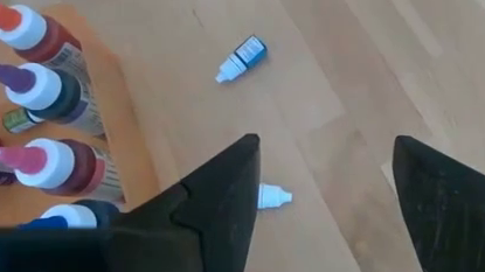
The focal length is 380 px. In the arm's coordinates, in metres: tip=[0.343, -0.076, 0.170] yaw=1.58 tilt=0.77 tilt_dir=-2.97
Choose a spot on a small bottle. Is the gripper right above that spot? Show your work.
Small bottle: pixel (249, 54)
Spot straight below the gripper: (345, 216)
Error right in the picture: about -0.070 m
Error up in the picture: about 0.124 m
Picture right, in the arm's axes = (cos(yaw), sin(yaw)) = (cos(1.58), sin(1.58)) = (-0.009, 1.000)
Picture up, in the arm's axes = (-sin(yaw), cos(yaw)) = (-1.000, -0.009)
Move = error right * picture right + error up * picture up = -0.070 * (-0.009, 1.000) + 0.124 * (-1.000, -0.009) = (-0.123, -0.071) m
New position = tip + move = (0.343, -0.076) + (-0.123, -0.071) = (0.220, -0.147) m
Length of the move = sqrt((-0.123)^2 + (-0.071)^2) = 0.142 m
Lined up (within 0.02 m)? 0.142 >= 0.02, so no
